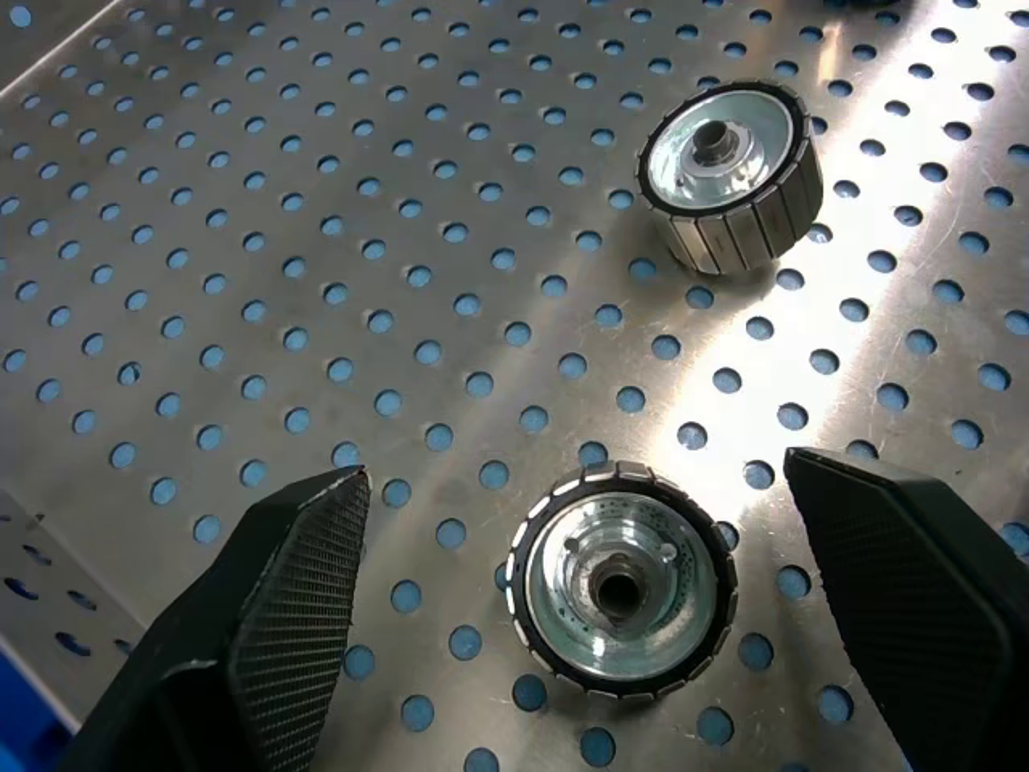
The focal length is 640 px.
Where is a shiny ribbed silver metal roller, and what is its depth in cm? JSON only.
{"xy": [727, 172], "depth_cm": 13.3}
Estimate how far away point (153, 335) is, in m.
0.165
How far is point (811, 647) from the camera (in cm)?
11.3
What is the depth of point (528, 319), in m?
0.150
